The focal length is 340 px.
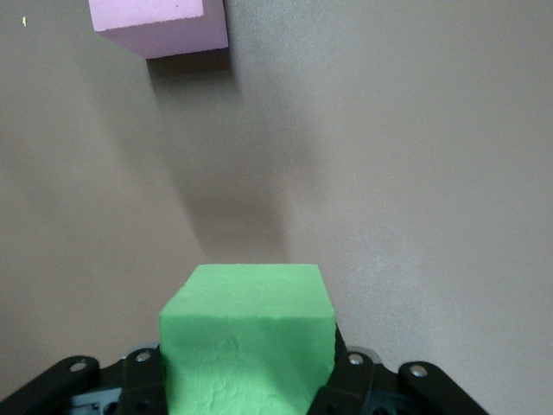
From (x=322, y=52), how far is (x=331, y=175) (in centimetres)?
8.2

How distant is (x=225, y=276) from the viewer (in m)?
0.146

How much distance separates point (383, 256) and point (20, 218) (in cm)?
28.3

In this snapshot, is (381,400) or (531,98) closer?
(381,400)

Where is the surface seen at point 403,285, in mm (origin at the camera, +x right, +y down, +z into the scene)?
(93, 55, 248)

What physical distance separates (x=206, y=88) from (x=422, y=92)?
147 mm

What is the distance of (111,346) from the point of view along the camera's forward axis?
0.910 ft

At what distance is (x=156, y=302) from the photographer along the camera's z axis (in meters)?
0.266

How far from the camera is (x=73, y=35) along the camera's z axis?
0.233m

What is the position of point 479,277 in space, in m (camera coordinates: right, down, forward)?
(0.146, 0.049, 0.242)

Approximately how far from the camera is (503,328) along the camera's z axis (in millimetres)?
248

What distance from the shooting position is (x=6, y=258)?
27.0 centimetres

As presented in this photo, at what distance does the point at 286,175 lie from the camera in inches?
9.42

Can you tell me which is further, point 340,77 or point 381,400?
point 340,77

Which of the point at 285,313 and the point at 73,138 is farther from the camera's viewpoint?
the point at 73,138

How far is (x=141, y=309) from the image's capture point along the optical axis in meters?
0.268

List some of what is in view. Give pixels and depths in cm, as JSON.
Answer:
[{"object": "pink block", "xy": [160, 25], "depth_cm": 17.9}, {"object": "green block", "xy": [248, 341], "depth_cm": 10.8}, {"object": "brown bench", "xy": [415, 173], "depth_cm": 23.2}]
